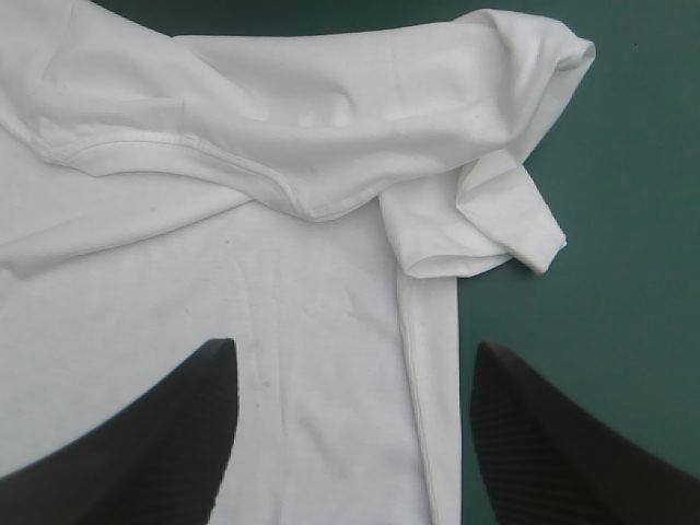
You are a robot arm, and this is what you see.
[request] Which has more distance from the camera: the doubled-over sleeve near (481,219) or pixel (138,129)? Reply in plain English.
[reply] It's pixel (138,129).
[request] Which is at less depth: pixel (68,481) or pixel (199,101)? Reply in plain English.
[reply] Going with pixel (68,481).
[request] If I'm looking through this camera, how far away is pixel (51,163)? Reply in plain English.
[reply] Approximately 38.1 centimeters.
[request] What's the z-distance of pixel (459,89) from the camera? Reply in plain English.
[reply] Maybe 28.2 centimeters.
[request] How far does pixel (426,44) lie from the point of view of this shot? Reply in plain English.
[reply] Its depth is about 28.8 centimeters.
